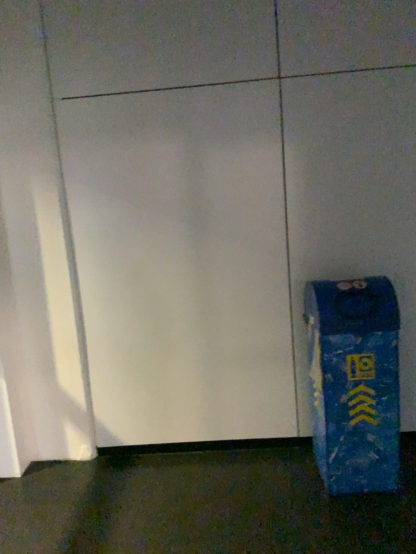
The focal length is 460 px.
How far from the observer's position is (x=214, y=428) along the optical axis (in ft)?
9.25

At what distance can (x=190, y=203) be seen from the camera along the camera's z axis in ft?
8.59

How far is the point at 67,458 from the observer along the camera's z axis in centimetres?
286

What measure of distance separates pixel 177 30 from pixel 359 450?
2381 mm

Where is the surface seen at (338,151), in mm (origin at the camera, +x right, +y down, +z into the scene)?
(718, -656, 2523)

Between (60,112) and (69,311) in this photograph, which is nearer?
(60,112)

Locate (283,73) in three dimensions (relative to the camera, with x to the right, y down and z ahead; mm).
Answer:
(413, -1063, 2475)

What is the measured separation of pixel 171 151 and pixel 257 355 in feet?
4.21

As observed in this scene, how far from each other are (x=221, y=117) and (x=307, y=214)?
72cm

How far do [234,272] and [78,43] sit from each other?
5.01 ft

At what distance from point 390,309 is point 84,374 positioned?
1777mm

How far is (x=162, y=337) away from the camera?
2746mm

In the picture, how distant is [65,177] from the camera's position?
2.61 meters

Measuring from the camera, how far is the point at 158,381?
2.79 metres

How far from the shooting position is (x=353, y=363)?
2.21 m

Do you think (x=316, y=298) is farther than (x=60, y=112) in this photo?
No

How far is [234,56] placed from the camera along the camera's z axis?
2.48 metres

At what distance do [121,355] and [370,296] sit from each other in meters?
1.47

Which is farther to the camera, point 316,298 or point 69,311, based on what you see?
point 69,311

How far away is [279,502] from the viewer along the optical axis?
2312mm

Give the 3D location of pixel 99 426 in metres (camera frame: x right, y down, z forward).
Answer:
(-0.66, 0.96, 2.84)
